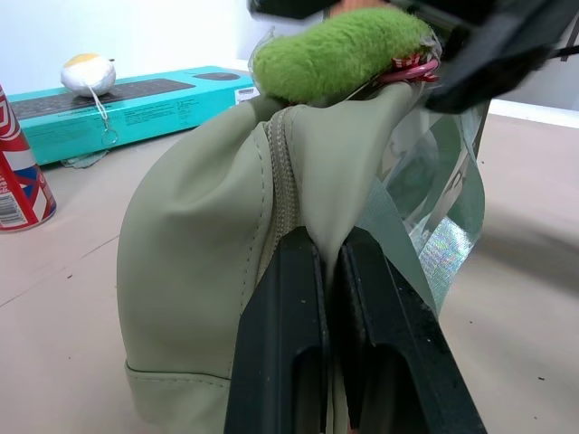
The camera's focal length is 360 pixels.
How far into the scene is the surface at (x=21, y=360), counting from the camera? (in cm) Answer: 20.6 cm
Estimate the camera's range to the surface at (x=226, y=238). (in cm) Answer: 10.2 cm
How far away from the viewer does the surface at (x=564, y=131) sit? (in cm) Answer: 50.6 cm
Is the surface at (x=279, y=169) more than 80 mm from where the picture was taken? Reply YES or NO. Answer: YES
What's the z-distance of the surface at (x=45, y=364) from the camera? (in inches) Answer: 8.0 in
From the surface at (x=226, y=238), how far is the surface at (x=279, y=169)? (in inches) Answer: 1.0 in
